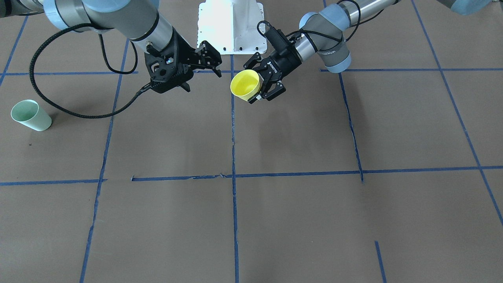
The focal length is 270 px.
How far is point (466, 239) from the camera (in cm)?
78.6
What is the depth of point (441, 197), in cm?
83.9
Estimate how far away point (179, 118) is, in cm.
91.1
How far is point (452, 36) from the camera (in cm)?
112.3
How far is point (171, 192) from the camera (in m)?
0.806
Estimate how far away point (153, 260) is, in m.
0.730
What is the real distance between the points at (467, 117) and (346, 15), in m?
0.647
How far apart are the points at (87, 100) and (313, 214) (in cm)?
83.1
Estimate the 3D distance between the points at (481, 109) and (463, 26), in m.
0.412
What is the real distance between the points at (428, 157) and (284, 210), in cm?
51.1
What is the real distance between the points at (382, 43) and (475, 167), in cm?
55.8
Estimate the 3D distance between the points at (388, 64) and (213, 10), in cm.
68.9
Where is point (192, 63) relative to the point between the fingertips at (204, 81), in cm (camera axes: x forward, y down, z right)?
-8.8, -1.9, -0.9
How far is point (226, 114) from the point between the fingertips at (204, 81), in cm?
24.6
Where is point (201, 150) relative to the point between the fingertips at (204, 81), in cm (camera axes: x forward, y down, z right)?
18.1, 18.0, -4.0
